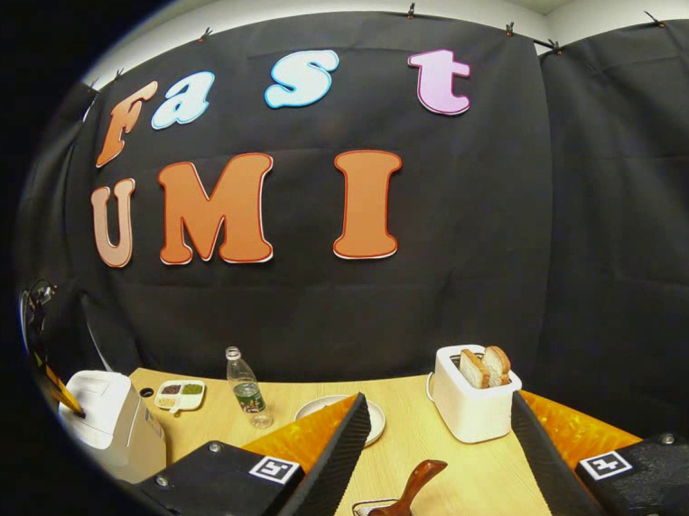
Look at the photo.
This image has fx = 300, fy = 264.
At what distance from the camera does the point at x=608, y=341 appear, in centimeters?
47.7

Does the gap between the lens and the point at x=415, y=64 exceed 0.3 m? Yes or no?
yes

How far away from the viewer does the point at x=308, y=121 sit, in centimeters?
68.0

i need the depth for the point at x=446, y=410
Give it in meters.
0.478

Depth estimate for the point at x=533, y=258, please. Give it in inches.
28.4

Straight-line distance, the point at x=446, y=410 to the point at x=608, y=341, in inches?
18.8

